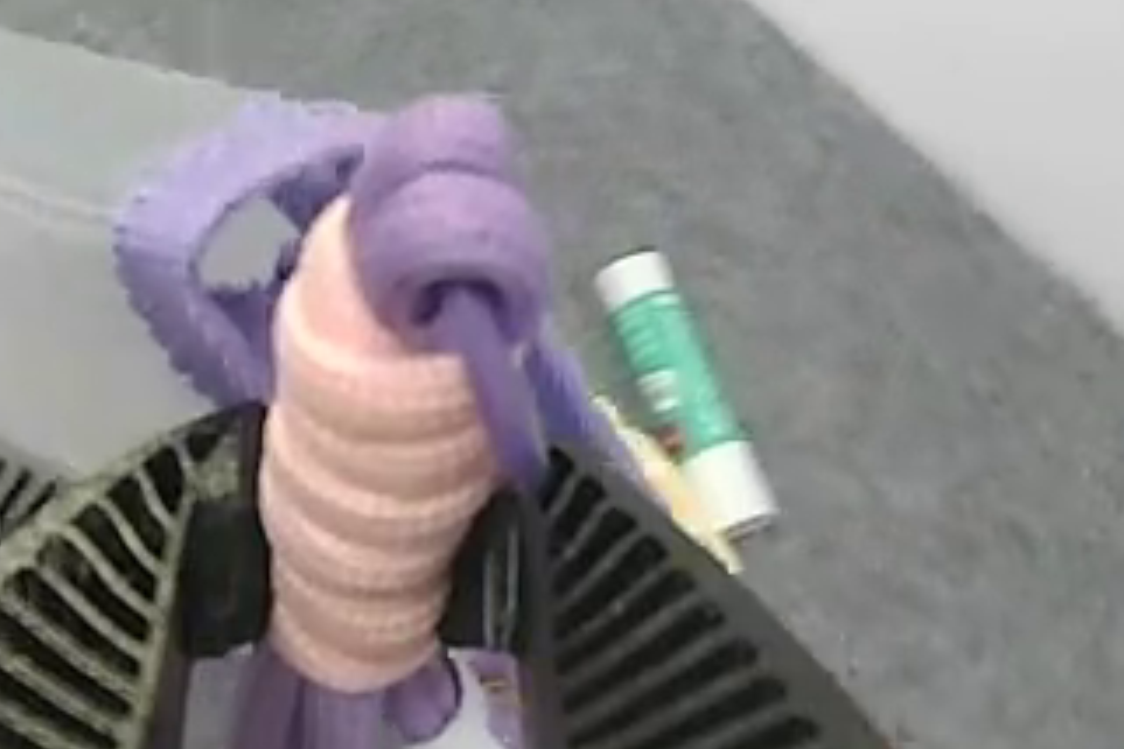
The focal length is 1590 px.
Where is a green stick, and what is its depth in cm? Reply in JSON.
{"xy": [684, 386], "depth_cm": 44.1}
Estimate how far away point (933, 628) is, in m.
0.429
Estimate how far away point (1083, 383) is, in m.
0.495
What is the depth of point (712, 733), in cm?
9.2
